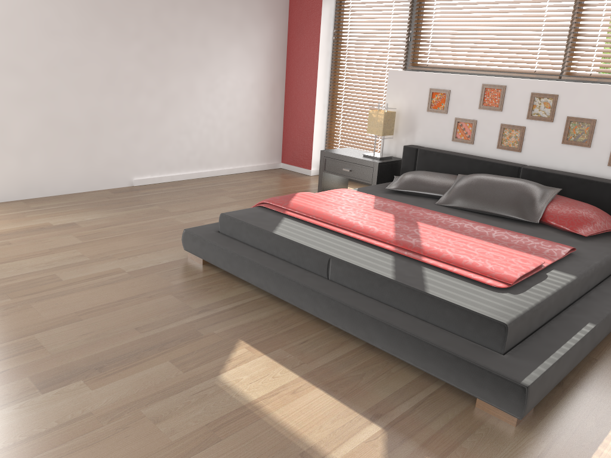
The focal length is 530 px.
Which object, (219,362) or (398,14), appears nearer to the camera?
(219,362)

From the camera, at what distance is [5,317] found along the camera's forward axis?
2461 millimetres

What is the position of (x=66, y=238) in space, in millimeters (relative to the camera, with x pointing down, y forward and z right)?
(62, 3533, -1596)

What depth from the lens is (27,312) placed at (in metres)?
2.52

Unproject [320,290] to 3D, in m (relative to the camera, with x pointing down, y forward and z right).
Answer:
(0.29, 2.52, 0.07)

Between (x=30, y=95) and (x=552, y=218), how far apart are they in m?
3.96

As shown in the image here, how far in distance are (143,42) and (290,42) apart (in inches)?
69.2

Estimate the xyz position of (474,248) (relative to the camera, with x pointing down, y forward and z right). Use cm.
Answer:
(10, 271, 86)

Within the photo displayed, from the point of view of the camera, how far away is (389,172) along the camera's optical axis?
478cm

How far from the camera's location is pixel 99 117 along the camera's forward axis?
462 cm

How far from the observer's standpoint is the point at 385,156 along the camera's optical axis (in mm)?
4835

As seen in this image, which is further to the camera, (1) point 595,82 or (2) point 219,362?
(1) point 595,82

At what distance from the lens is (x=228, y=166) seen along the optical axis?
576 cm

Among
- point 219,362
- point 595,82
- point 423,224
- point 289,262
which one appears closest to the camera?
point 219,362

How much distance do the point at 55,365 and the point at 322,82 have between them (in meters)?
4.37

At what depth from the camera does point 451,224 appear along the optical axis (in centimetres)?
320

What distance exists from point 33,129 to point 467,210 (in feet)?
11.3

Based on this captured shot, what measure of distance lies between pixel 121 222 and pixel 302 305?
1.95 meters

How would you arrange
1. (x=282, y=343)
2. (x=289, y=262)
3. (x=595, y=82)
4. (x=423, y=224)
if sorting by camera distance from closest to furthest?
(x=282, y=343)
(x=289, y=262)
(x=423, y=224)
(x=595, y=82)

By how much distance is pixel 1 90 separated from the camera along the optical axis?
4036mm

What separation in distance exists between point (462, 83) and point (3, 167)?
12.4 ft

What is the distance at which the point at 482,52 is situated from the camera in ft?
14.9

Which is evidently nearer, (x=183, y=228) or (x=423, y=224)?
(x=423, y=224)
